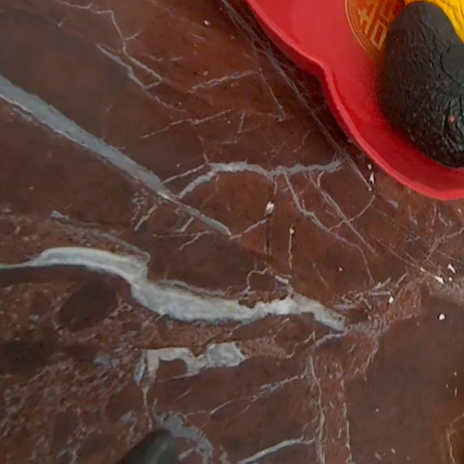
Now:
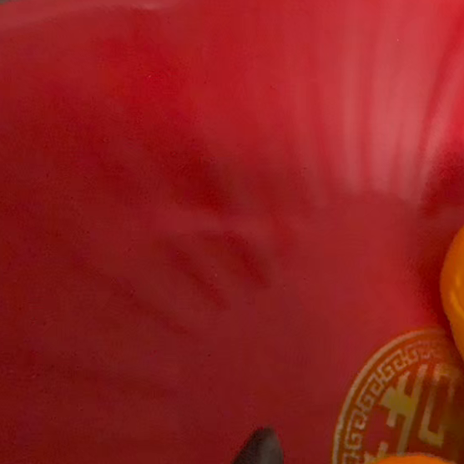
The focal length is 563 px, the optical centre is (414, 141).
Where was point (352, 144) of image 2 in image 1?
out of view
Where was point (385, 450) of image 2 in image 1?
[365, 10]
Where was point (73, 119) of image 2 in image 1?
out of view
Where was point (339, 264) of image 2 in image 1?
out of view
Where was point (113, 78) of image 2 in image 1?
out of view
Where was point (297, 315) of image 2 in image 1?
out of view
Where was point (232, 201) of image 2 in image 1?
out of view
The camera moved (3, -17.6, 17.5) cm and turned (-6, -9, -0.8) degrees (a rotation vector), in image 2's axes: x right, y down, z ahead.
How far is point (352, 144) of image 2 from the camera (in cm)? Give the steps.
Same point in image 1: out of view, so can't triangulate
Estimated depth ≈ 15.0 cm
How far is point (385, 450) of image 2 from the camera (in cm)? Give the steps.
Same point in image 1: (365, 10)
Lens distortion: small, but non-square pixels can throw off triangulation
Estimated depth ≈ 14.0 cm
